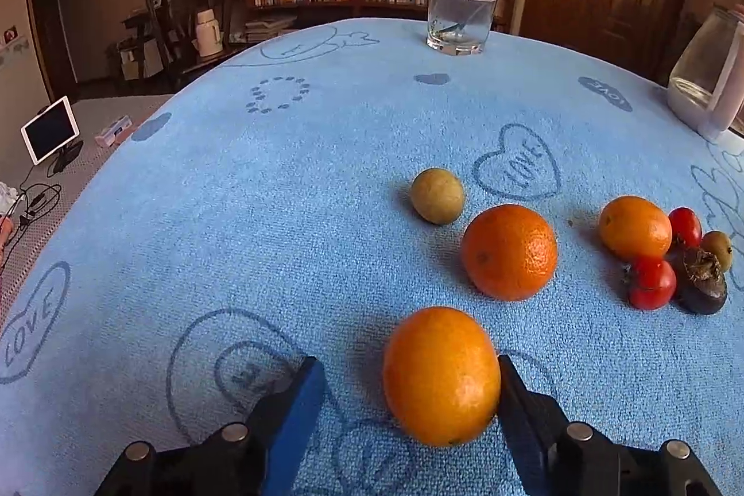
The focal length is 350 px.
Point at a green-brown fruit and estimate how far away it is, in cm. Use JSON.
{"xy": [437, 195], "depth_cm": 15.9}
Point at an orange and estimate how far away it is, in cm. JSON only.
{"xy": [441, 375], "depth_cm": 9.3}
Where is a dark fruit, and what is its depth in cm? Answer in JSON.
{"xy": [702, 281], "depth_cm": 13.9}
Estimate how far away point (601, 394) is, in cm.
12.1
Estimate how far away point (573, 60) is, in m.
0.376
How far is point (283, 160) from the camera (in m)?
0.190
